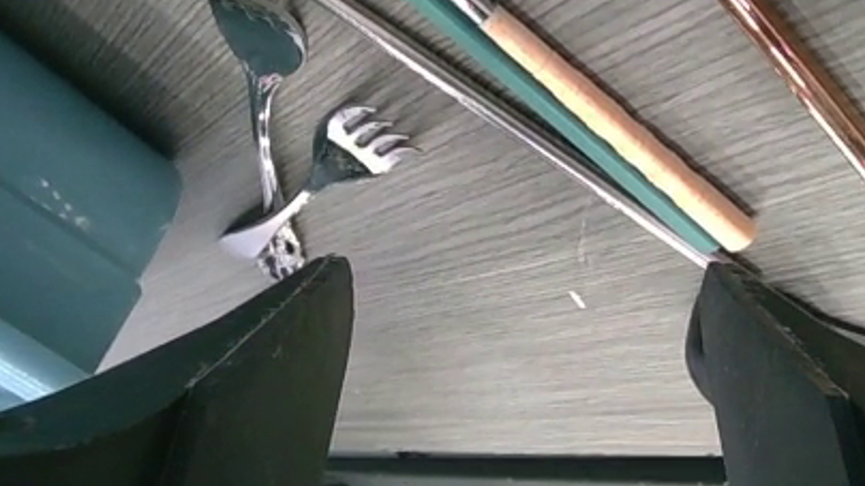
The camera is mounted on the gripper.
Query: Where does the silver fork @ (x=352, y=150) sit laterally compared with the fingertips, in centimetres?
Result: left 5.0 cm
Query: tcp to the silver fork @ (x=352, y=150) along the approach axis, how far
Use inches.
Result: roughly 2.9 in
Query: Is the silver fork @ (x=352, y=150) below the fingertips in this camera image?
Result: no
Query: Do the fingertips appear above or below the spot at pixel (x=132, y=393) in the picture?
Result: above
